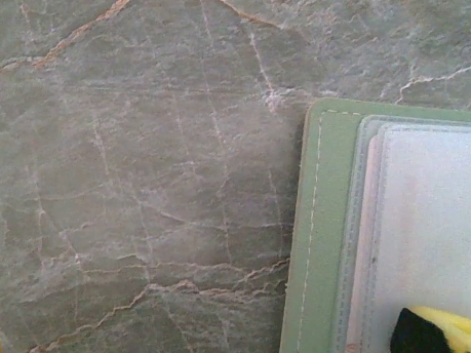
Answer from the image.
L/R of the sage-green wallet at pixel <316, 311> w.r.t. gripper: Right
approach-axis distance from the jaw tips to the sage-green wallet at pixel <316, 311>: 1 cm
